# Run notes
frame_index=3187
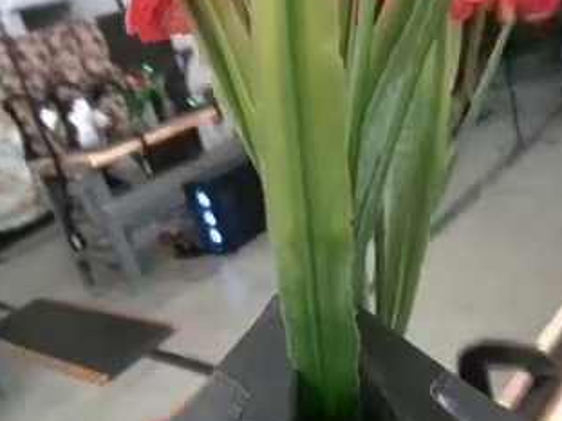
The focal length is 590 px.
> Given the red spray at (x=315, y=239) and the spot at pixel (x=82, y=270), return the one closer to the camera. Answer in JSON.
{"estimate": "red spray at (x=315, y=239)"}
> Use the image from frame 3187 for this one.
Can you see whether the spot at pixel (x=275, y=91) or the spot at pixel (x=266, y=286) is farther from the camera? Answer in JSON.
{"estimate": "spot at pixel (x=266, y=286)"}
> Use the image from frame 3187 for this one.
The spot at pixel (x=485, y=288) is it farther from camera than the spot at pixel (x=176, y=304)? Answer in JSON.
{"estimate": false}
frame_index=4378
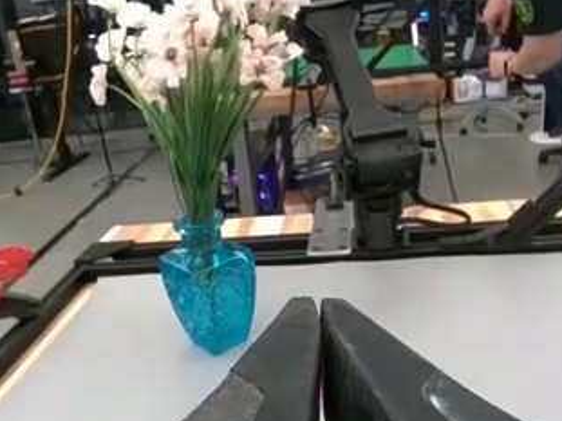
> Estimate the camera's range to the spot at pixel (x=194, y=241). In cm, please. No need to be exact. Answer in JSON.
{"estimate_cm": 51}
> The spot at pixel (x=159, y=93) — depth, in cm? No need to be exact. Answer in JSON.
{"estimate_cm": 45}
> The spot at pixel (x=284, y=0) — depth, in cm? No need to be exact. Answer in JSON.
{"estimate_cm": 44}
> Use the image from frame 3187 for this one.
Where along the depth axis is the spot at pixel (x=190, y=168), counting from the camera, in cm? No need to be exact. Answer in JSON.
{"estimate_cm": 361}
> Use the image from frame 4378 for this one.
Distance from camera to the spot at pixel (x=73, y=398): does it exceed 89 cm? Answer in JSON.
{"estimate": false}
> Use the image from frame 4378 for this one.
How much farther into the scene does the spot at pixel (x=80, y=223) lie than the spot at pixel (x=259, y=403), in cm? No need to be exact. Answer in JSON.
{"estimate_cm": 340}
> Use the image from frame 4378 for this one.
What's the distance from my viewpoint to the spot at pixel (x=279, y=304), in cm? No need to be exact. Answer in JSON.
{"estimate_cm": 60}
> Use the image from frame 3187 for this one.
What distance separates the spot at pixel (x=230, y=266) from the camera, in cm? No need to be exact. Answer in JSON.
{"estimate_cm": 341}
